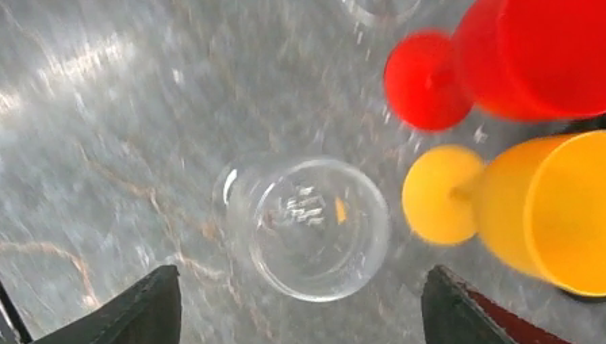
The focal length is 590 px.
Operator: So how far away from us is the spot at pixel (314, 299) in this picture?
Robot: 0.41 metres
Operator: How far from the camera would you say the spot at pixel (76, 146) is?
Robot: 0.38 metres
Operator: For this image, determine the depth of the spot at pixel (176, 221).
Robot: 0.40 metres
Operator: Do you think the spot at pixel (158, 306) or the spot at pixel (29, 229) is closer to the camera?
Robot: The spot at pixel (158, 306)
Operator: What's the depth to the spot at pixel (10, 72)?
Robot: 0.37 metres
